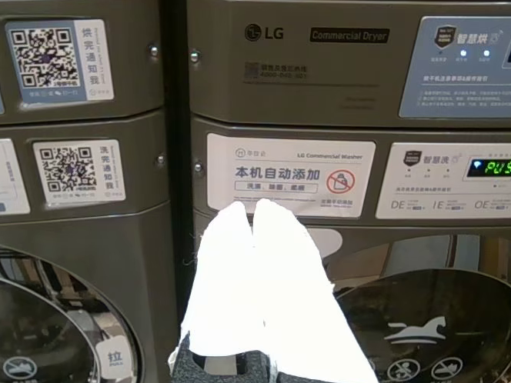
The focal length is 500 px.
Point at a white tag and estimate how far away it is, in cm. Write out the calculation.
Position in the image: (302, 172)
Edges: (208, 172), (367, 180)
Apparent span = √((367 − 208)² + (180 − 172)²) = 159 px
Physical span ≈ 18.7 cm
Distance = focal length × physical span ÷ apparent span = 500 × 18.7 ÷ 159 = 58.8 cm
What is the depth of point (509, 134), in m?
0.547
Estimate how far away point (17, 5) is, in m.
0.483
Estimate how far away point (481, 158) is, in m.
0.563
